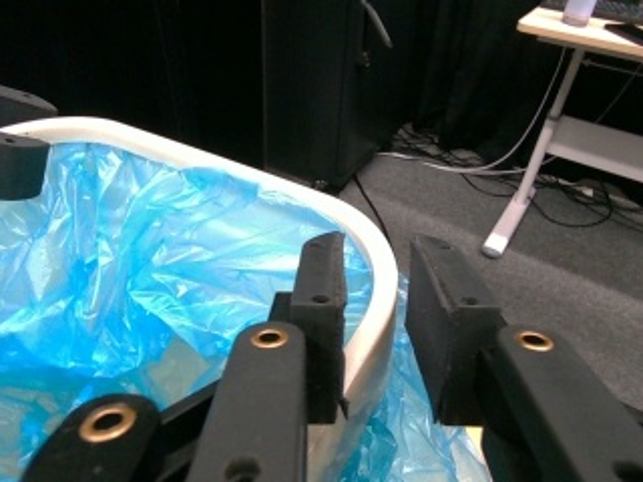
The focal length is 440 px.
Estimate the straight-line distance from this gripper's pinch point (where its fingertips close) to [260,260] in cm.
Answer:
4.1

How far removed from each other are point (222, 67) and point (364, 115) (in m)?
0.533

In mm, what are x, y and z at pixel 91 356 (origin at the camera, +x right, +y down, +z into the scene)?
(-85, 43, 164)

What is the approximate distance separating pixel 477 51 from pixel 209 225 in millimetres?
1862

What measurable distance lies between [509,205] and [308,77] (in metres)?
0.901

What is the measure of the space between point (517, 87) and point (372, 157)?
0.655m

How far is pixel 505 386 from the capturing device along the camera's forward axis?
62mm

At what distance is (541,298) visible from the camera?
1.347 metres

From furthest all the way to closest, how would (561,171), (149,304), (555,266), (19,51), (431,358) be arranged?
(561,171)
(555,266)
(19,51)
(149,304)
(431,358)

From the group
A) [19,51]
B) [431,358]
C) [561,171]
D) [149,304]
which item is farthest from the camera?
[561,171]

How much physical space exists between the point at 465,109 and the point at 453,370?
197.6 cm

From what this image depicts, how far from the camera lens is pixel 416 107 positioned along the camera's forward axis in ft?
6.633

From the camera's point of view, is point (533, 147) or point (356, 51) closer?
point (356, 51)

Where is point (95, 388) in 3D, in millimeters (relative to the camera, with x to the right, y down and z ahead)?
(-84, 55, 165)

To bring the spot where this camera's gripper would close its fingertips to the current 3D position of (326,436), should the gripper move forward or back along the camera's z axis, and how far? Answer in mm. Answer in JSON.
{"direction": "back", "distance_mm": 31}

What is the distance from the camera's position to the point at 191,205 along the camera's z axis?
0.161 meters

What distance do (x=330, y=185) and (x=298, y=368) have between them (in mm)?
1671

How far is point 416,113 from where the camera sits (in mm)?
2040

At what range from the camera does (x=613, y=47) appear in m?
0.965

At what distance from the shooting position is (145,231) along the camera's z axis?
0.165m

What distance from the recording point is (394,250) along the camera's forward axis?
150.9 centimetres

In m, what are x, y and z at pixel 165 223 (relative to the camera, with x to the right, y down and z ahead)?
(-0.057, -0.006, 0.163)

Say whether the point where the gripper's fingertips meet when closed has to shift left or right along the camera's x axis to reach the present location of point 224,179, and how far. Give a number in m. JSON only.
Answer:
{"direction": "left", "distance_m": 0.048}

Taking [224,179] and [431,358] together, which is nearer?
[431,358]

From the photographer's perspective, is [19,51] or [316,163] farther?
[316,163]

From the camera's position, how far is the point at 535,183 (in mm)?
1826

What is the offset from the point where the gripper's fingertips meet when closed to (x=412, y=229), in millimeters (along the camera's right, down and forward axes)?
(323, -47, 1481)
